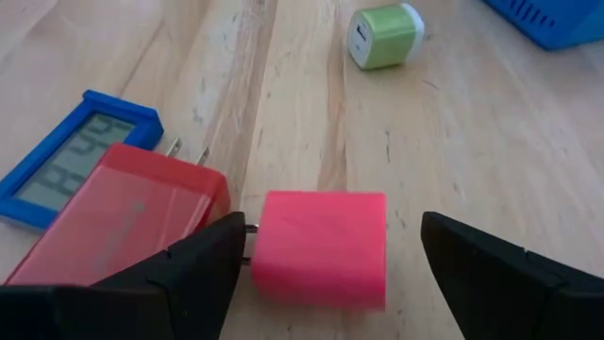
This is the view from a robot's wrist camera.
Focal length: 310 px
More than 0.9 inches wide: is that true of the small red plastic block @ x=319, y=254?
Yes.
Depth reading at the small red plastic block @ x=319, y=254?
Around 3.5 inches.
